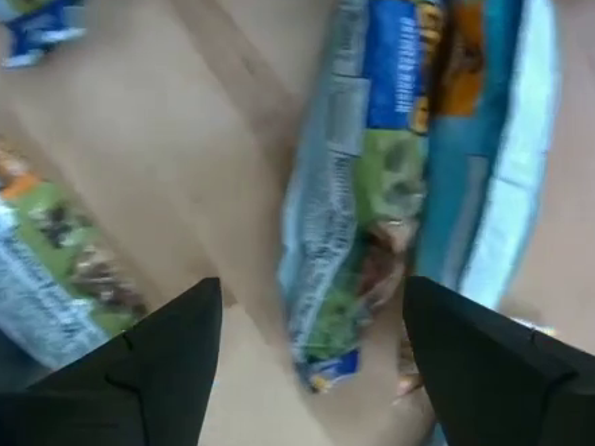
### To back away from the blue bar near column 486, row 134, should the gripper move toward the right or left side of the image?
left

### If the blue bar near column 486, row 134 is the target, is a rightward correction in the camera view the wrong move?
no

